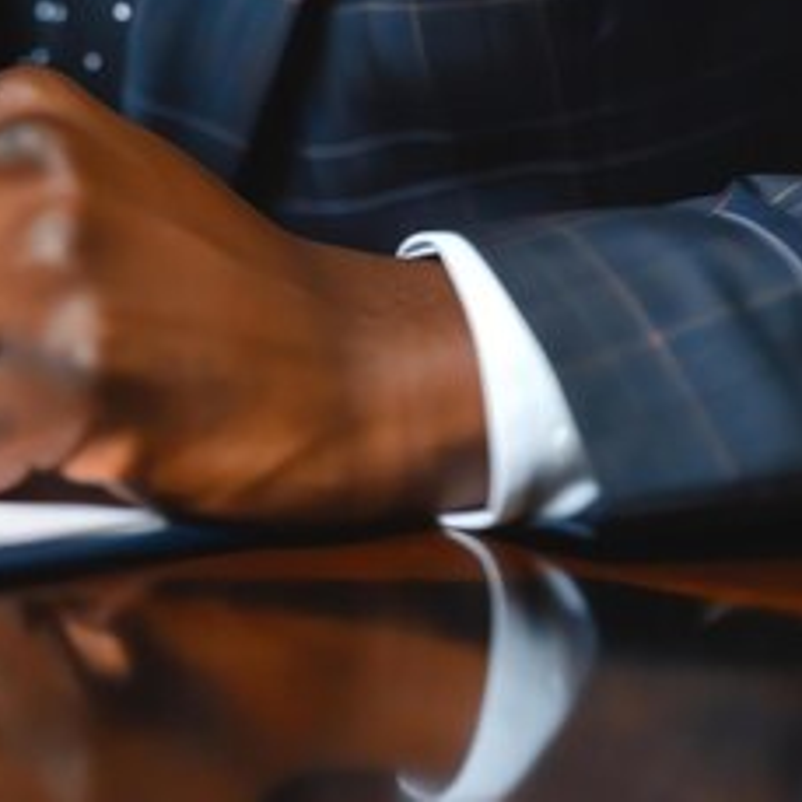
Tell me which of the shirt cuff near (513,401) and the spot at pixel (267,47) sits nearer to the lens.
the shirt cuff near (513,401)
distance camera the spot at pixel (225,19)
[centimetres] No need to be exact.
approx. 110 centimetres
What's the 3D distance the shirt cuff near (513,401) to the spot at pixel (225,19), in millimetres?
approx. 226 millimetres
